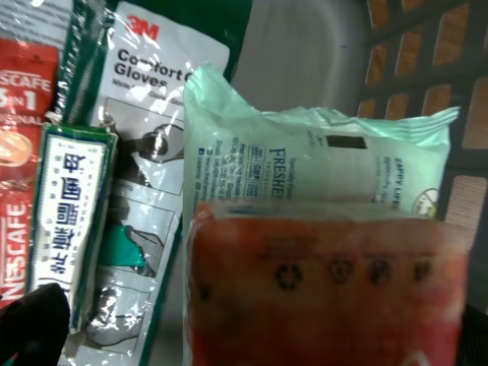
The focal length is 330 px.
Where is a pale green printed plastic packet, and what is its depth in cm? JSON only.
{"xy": [296, 154], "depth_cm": 8.5}
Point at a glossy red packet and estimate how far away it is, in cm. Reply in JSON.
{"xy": [13, 64], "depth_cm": 15.1}
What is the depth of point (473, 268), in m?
0.111
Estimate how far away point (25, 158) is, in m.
0.153
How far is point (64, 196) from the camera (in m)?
0.144
